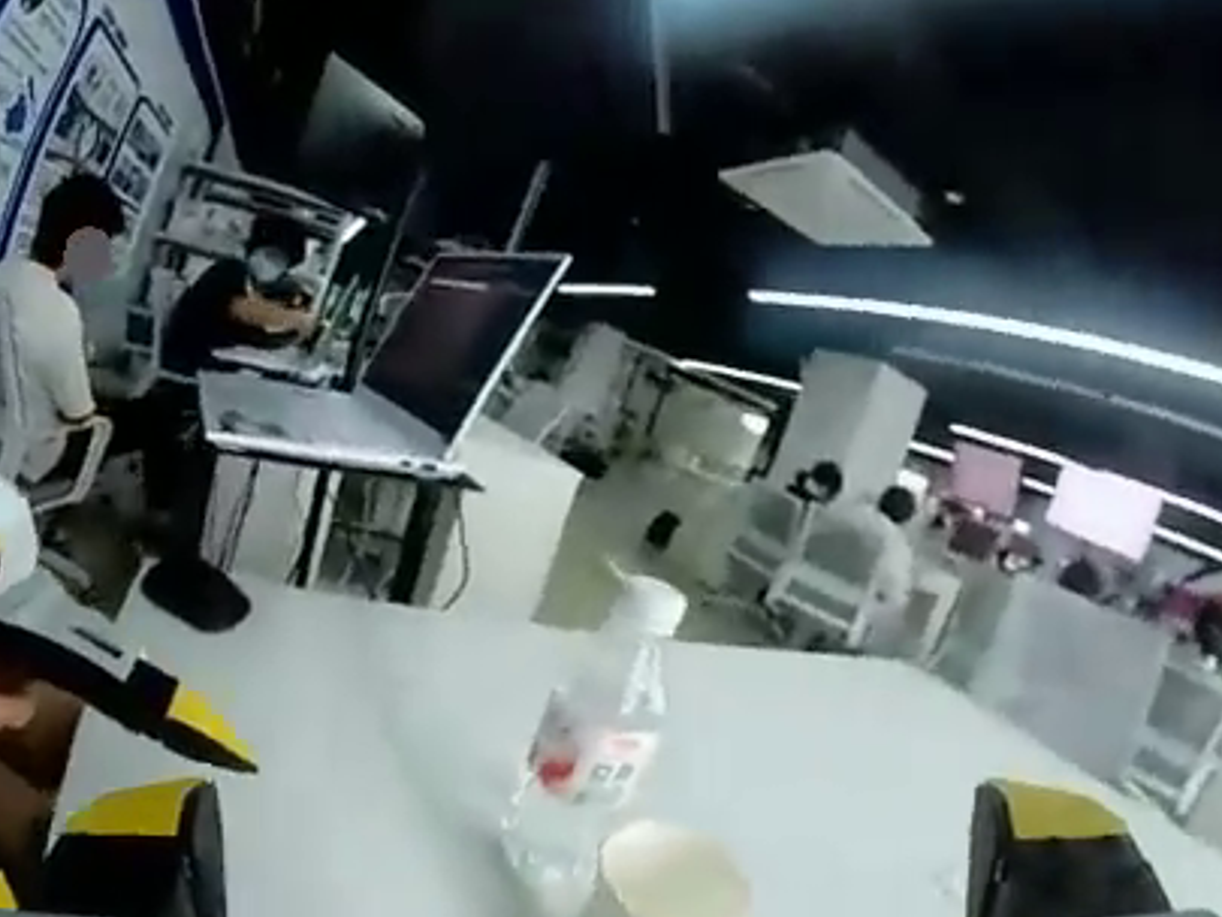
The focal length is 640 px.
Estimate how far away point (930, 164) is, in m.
2.590
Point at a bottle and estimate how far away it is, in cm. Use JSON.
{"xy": [595, 740], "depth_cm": 28.6}
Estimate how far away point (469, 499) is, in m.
2.032
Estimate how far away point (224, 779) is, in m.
0.287
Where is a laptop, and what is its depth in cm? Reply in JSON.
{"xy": [475, 303], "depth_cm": 71.1}
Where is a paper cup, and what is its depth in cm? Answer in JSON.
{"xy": [668, 903], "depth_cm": 21.4}
